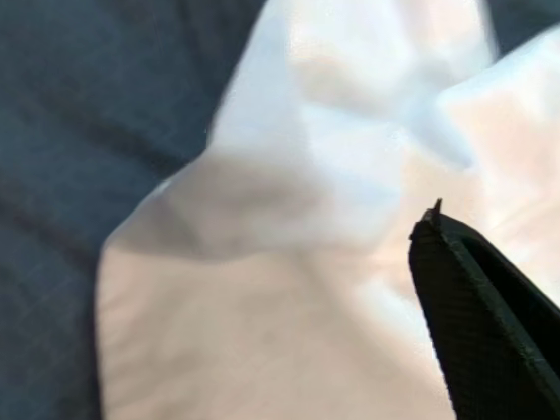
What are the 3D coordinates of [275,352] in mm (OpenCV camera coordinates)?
(-2, 37, 172)

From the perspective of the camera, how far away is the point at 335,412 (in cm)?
18.0

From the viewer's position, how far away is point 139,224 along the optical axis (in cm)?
15.5

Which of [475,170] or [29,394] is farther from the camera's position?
[475,170]

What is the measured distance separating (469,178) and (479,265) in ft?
0.35

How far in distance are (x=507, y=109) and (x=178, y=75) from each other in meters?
0.10

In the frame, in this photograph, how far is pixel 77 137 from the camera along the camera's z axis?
17.4 centimetres

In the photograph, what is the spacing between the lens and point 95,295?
16.7 cm

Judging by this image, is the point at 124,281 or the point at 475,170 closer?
the point at 124,281

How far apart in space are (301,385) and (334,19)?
104mm

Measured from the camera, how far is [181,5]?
197 mm

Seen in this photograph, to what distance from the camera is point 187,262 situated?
0.542ft

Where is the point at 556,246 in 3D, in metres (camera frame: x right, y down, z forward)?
(0.087, 0.012, 0.234)

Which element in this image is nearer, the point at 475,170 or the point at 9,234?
the point at 9,234

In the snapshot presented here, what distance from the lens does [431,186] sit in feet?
0.66

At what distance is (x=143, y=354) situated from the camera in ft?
0.53

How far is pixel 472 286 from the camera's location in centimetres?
10.5

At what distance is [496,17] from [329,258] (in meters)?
0.13

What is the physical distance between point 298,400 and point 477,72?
119mm

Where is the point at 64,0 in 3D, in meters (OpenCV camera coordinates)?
(-0.060, -0.059, 0.178)

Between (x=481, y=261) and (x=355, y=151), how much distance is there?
0.230ft
